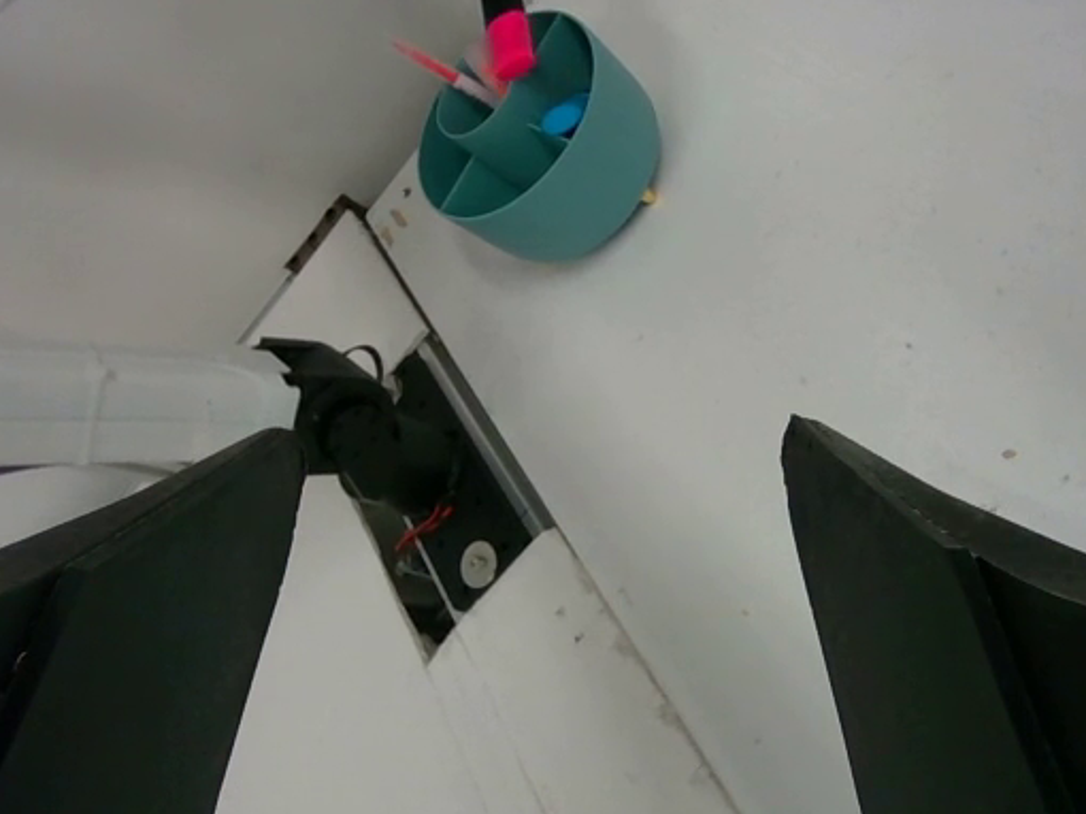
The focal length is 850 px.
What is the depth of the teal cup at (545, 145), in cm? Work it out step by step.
Physical size ≈ 13.5 cm
Opposite edges: (464, 227), (622, 69)
Size in pixels = √((622 - 464)² + (227 - 69)²) = 223 px
Depth = focal length × physical size / size in pixels = 850 × 13.5 / 223 = 51.5 cm
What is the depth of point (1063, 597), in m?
0.070
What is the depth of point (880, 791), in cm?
10.5
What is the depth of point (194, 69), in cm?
65.6
